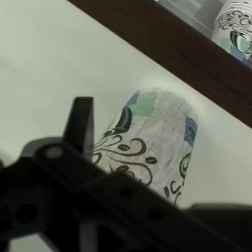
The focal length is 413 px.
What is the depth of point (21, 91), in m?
0.43
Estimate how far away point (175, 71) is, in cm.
32.1
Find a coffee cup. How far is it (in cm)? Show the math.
Pixel: (150, 133)
Endpoints: (115, 119), (191, 156)
Span in the image = √((191 − 115)² + (156 − 119)²) = 85 px
Physical span ≈ 6.3 cm
Depth = focal length × physical span ÷ span in the image = 413 × 6.3 ÷ 85 = 30.6 cm
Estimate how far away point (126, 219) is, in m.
0.08
